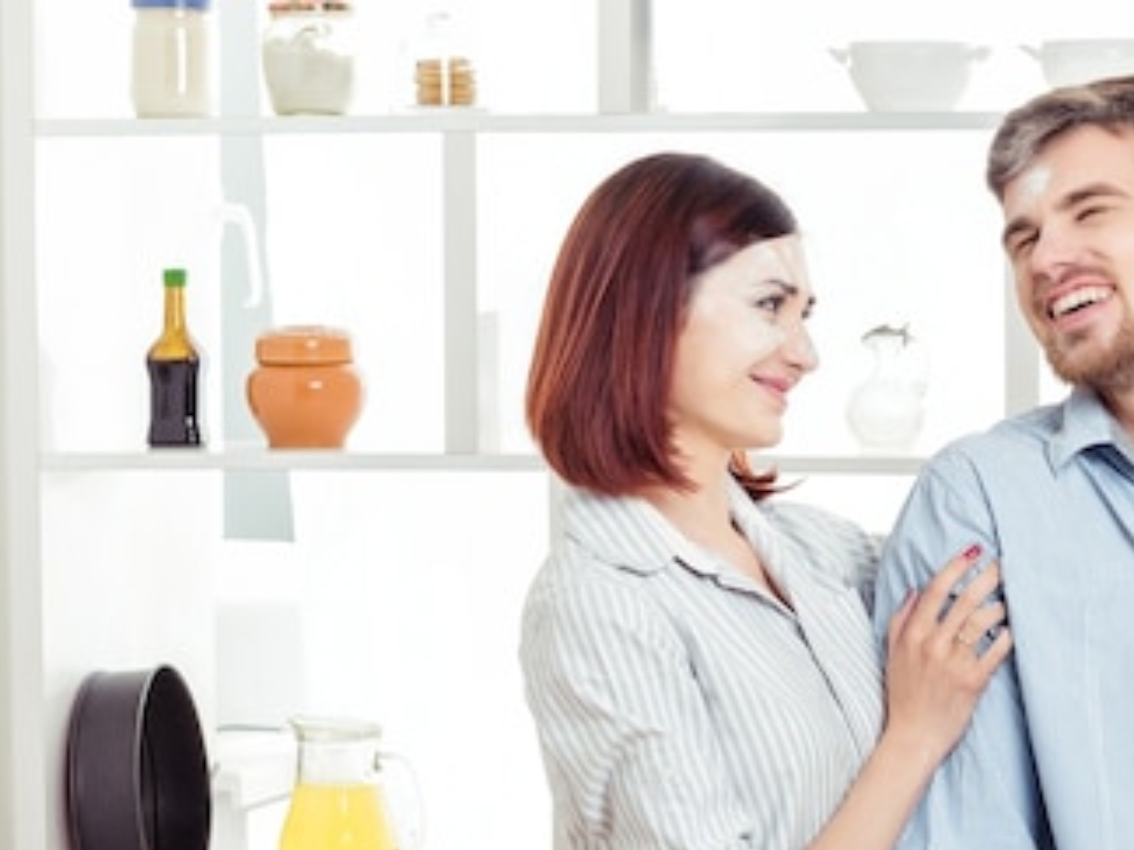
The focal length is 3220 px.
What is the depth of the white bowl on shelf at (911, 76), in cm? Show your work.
Edges: (832, 54), (990, 54)
Actual size ≈ 17.0 cm
Size in the image = 990 - 832 = 158 px
Distance from the camera = focal length * actual size / size in the image = 3220 * 17.0 / 158 = 346.5 cm
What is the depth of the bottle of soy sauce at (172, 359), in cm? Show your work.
Edges: (170, 267), (175, 449)
Actual size ≈ 20.3 cm
Size in the image = sqrt((175 - 170)^2 + (449 - 267)^2) = 182 px
Distance from the camera = focal length * actual size / size in the image = 3220 * 20.3 / 182 = 359.2 cm
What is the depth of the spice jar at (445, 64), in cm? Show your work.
Edges: (445, 8), (445, 108)
Actual size ≈ 11.1 cm
Size in the image = 108 - 8 = 100 px
Distance from the camera = focal length * actual size / size in the image = 3220 * 11.1 / 100 = 357.4 cm
